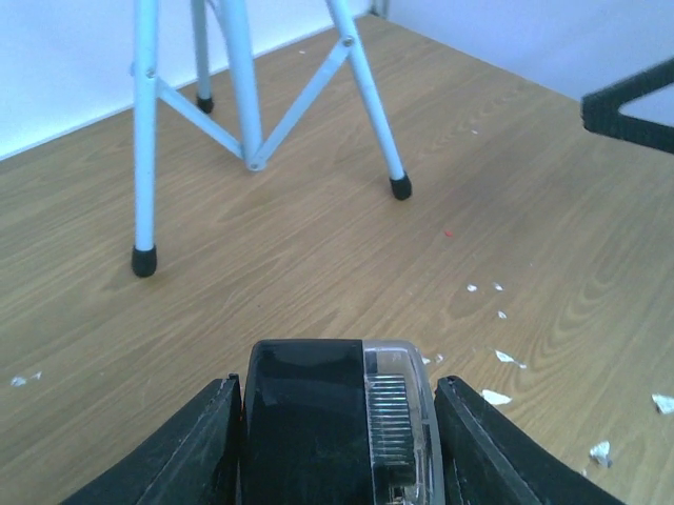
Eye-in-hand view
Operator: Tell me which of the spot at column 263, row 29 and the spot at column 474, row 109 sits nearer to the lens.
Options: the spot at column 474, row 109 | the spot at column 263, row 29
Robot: the spot at column 474, row 109
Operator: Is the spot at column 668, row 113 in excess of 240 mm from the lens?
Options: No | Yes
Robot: Yes
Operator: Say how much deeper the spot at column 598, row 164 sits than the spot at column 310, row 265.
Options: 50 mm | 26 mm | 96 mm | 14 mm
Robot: 96 mm
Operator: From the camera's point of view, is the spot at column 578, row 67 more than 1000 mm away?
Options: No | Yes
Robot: No
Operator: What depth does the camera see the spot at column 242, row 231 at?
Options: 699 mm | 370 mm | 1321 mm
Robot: 370 mm
